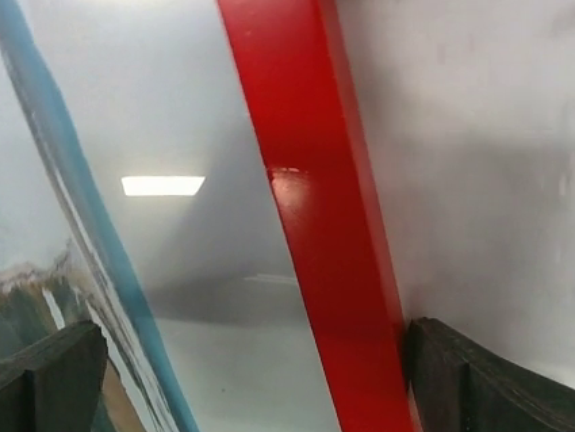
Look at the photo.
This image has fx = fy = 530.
| more distant of the spot at pixel (88,172) / the spot at pixel (367,232) | The spot at pixel (88,172) |
| more distant of the spot at pixel (512,121) / the spot at pixel (137,230) | The spot at pixel (137,230) |
| distance from the spot at pixel (137,230) to the spot at pixel (221,327) | 0.038 meters |
| depth of the spot at pixel (221,327) | 0.160 meters |
